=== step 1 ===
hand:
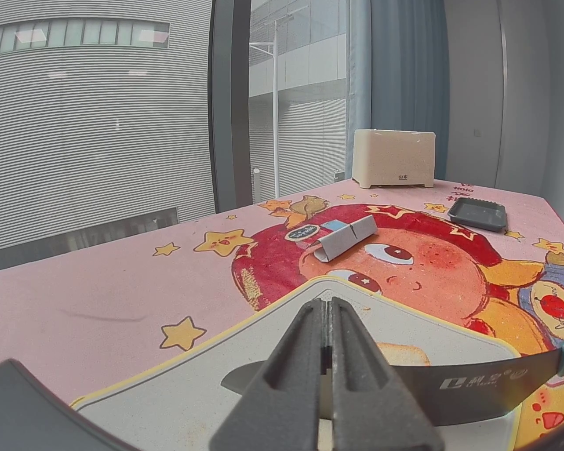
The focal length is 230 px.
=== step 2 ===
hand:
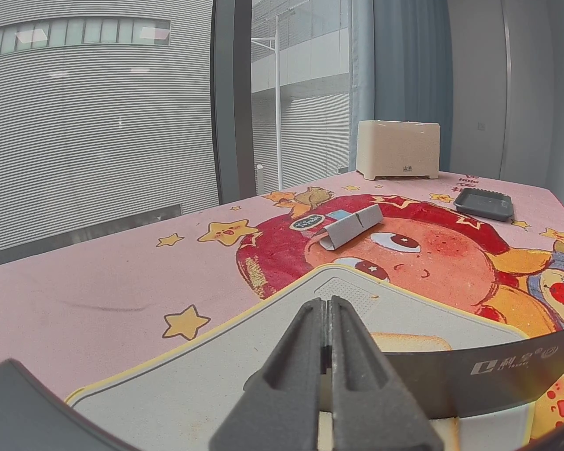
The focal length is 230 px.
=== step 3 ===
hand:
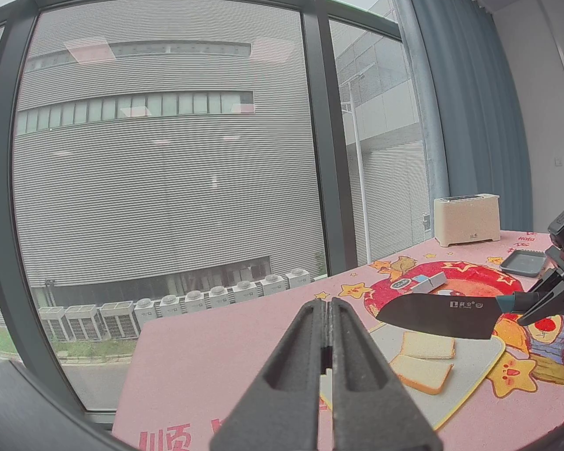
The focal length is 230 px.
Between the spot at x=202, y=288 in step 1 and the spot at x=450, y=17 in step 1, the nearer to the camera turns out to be the spot at x=202, y=288 in step 1.
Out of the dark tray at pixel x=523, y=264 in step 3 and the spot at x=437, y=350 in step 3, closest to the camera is the spot at x=437, y=350 in step 3.
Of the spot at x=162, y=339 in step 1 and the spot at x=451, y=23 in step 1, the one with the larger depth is the spot at x=451, y=23 in step 1.
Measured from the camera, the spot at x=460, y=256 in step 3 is 22.6 inches away.
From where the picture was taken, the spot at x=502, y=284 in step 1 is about 7.0 inches away.
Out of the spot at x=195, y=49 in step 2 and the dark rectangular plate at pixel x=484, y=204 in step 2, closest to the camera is the dark rectangular plate at pixel x=484, y=204 in step 2.
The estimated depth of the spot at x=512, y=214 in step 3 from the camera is 56.2 inches.
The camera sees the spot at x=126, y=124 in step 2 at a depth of 23.7 inches.
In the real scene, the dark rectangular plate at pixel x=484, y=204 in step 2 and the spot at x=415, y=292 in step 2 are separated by 13.2 inches, point to point.
